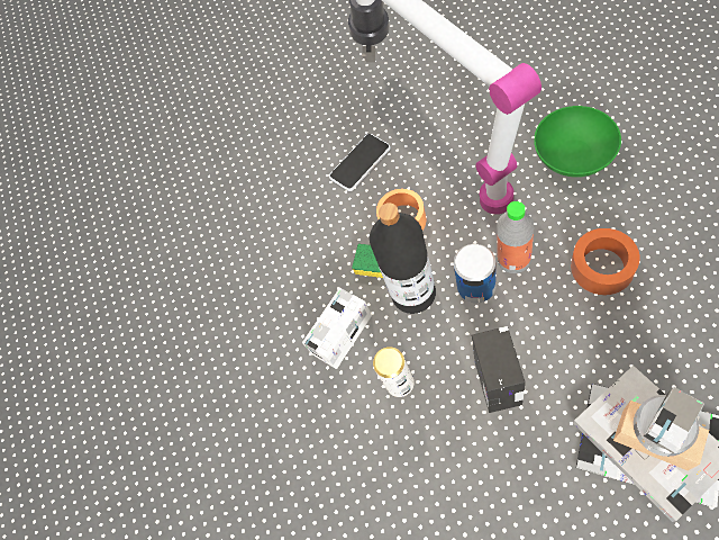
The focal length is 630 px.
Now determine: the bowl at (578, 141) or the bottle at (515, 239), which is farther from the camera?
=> bowl
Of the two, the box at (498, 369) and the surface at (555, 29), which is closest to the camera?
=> box at (498, 369)
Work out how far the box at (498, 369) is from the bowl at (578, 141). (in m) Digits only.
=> 0.579
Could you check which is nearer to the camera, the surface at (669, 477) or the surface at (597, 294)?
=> surface at (669, 477)
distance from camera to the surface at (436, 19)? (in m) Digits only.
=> 1.005
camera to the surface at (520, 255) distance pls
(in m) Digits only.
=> 1.128
